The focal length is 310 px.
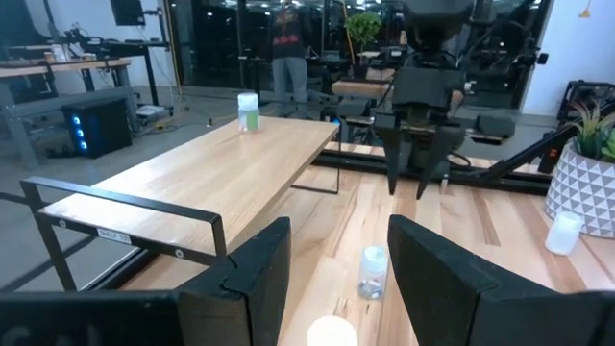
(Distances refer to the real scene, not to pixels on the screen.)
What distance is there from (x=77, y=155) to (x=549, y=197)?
3651 millimetres

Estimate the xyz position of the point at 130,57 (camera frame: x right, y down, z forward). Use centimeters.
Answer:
(-215.4, -142.5, 368.3)

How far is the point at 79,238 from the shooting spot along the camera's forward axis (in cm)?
174.3

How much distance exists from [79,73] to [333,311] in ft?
14.061

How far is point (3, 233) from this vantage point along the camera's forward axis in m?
1.837

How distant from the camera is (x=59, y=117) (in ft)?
11.164

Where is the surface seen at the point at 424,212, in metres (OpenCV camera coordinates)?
(0.211, 0.068, 0.578)

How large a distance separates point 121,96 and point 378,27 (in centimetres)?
280.1

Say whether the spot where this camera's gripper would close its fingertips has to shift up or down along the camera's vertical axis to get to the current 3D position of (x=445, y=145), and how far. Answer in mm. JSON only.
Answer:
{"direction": "up", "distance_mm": 51}

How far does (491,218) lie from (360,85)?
158.4 cm

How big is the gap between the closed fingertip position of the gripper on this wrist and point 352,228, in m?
0.429

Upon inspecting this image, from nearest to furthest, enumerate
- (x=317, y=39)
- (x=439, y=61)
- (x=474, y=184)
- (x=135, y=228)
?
(x=135, y=228) < (x=439, y=61) < (x=474, y=184) < (x=317, y=39)

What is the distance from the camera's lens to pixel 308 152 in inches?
17.58

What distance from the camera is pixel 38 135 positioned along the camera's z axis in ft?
10.214

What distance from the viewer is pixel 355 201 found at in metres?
0.613

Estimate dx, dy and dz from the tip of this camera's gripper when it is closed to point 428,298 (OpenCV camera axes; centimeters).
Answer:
(1.9, 1.2, -3.2)

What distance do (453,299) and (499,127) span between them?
291 millimetres

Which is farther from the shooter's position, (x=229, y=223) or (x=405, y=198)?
(x=405, y=198)

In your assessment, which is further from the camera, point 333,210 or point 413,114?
point 333,210

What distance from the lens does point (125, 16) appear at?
346.2 centimetres

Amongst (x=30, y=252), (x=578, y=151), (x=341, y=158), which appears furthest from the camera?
(x=30, y=252)

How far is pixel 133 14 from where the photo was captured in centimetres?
349.7

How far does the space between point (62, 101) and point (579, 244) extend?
3855 mm

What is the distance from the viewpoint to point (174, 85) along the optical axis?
4367 mm

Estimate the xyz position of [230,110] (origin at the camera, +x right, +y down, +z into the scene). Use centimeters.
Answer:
(-114.1, -94.2, 441.3)

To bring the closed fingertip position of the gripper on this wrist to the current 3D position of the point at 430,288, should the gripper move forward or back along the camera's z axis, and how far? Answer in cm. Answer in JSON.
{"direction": "back", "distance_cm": 3.4}
